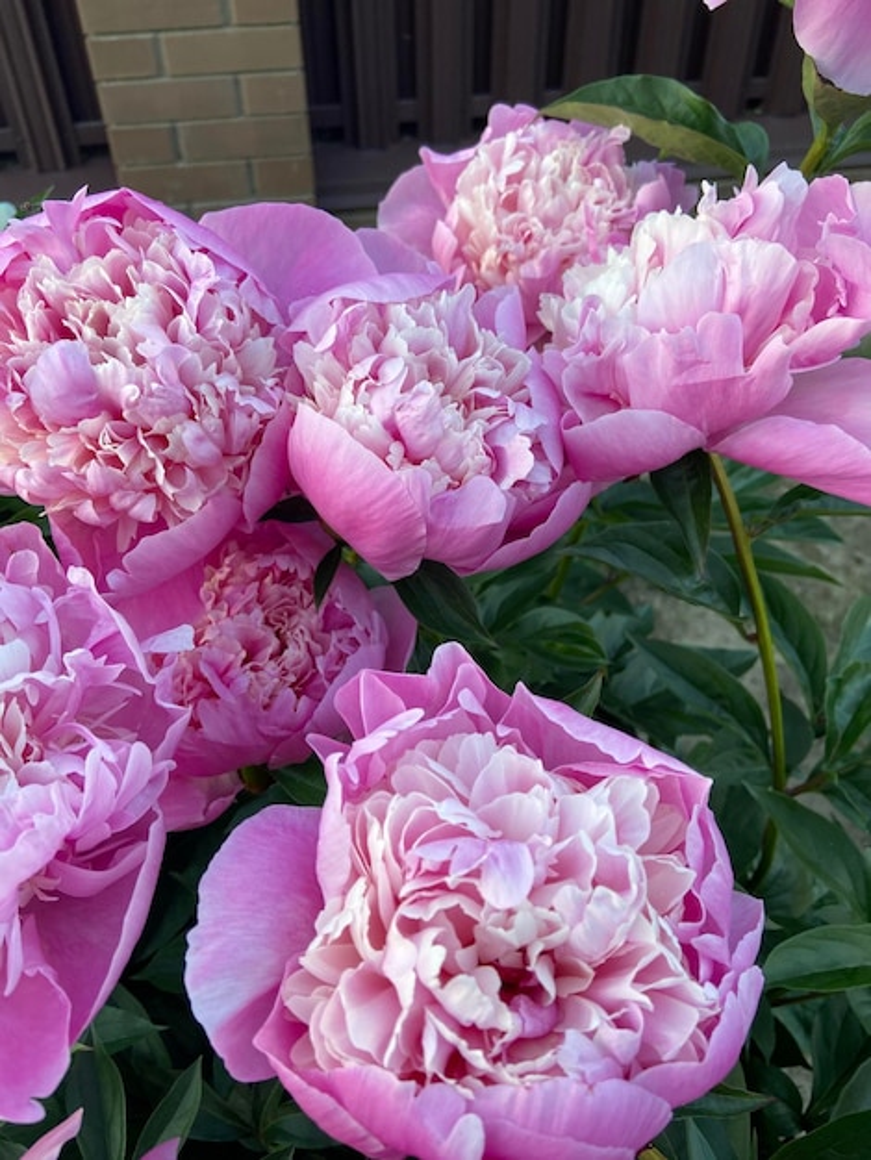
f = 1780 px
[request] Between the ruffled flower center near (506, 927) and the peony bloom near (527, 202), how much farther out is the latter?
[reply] Around 19.2 cm
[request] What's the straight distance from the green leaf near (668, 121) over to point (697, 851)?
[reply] Around 33.6 cm
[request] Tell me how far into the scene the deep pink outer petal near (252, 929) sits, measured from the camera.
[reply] Around 47.7 cm
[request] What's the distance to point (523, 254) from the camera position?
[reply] Around 65.2 cm
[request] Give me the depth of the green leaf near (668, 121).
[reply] Around 70.1 cm
